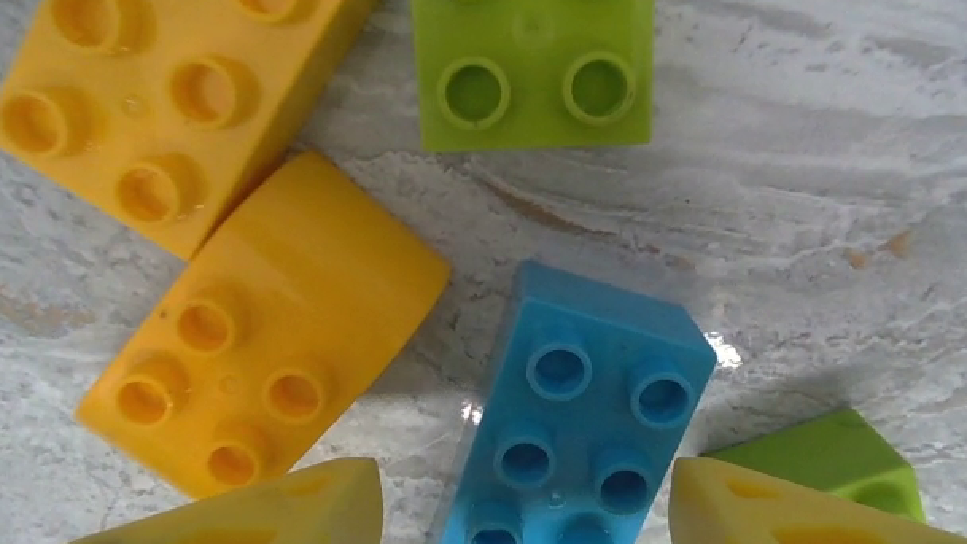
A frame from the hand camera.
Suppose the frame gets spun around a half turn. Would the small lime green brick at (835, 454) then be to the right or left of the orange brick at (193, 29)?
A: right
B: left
B
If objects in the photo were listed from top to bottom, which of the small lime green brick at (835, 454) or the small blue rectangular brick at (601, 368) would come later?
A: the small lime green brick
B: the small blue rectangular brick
A
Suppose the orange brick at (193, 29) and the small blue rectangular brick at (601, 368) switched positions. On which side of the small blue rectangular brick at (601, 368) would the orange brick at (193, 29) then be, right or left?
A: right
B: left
A
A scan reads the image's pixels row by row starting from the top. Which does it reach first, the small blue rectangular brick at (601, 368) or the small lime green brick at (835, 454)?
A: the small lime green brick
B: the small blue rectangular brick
B
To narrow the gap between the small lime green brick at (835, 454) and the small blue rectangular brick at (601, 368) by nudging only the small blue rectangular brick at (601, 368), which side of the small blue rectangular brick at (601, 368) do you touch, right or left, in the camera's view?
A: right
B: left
B
